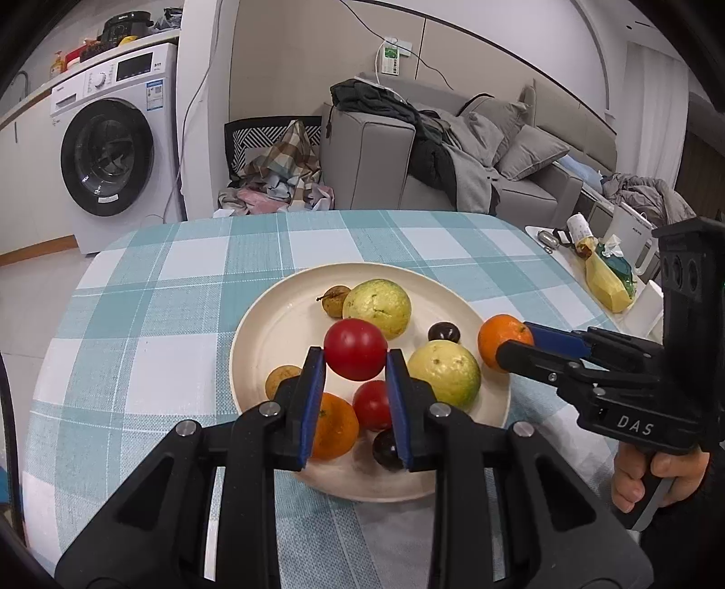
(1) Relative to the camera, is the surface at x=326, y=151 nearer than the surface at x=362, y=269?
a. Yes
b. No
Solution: b.
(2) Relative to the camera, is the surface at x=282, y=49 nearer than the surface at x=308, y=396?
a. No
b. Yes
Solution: a.
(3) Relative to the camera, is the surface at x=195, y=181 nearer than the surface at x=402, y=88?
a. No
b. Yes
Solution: b.
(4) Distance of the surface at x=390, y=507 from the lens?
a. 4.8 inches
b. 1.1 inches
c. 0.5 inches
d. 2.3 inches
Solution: a.
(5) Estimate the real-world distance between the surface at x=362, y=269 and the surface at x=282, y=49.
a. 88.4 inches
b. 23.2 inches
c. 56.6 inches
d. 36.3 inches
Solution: c.
